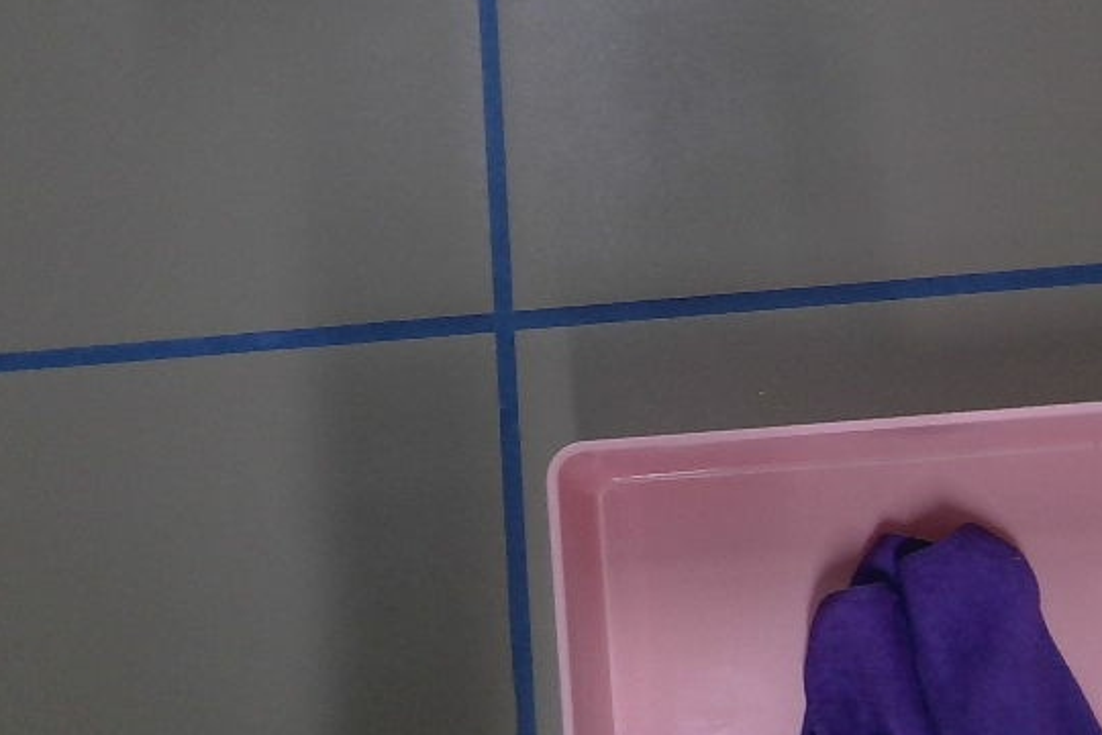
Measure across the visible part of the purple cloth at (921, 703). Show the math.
Physical size ≈ 12.6 cm
Edge pixels: (807, 703), (1086, 703)
Size in the image = 1086 − 807 = 279 px
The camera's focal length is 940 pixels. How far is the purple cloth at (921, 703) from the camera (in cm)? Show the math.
Distance = focal length × physical size / size in the image = 940 × 12.6 / 279 = 42.5 cm
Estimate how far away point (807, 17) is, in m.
0.496
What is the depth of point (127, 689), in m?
0.461
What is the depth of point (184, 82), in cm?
50.6
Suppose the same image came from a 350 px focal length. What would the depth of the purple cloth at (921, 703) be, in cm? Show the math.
Distance = focal length × physical size / size in the image = 350 × 12.6 / 279 = 15.8 cm
